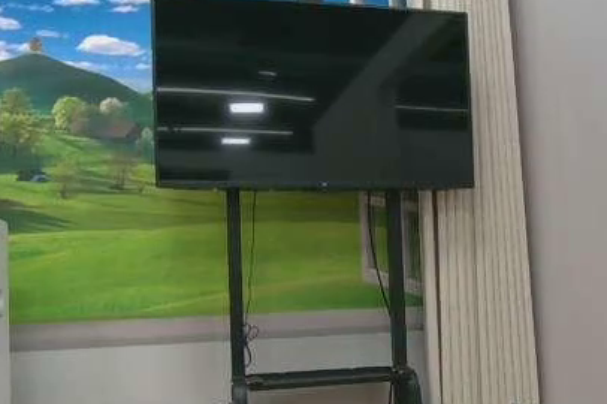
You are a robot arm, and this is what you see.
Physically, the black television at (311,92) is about 0.95 m in length.
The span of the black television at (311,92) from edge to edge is 0.55 m.
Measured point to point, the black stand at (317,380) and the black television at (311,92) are 0.84 m apart.
